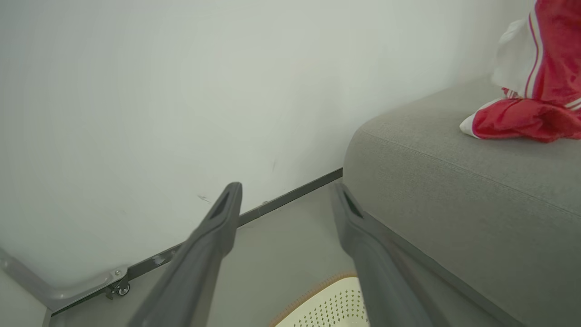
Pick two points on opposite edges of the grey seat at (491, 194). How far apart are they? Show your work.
Real span ≈ 30.0 cm
Endpoints: (441, 265), (530, 140)
Span in pixels = √((530 − 441)² + (265 − 140)²) = 153 px
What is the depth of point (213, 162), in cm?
70.5
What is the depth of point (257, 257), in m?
0.732
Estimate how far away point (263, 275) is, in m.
0.672
